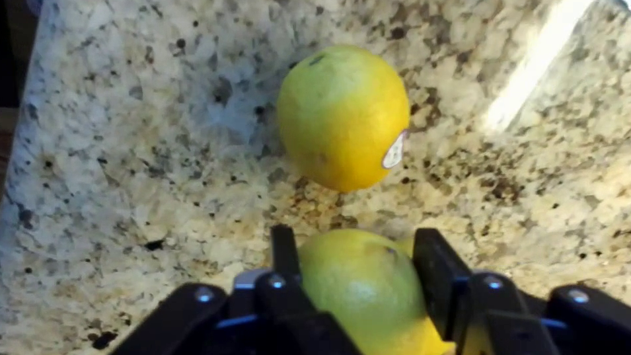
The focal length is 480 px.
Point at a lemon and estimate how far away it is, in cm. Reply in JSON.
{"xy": [341, 107], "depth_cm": 19.2}
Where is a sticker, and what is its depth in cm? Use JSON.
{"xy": [396, 150], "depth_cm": 20.9}
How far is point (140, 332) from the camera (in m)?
0.104
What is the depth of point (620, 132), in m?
0.275
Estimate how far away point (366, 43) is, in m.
0.233
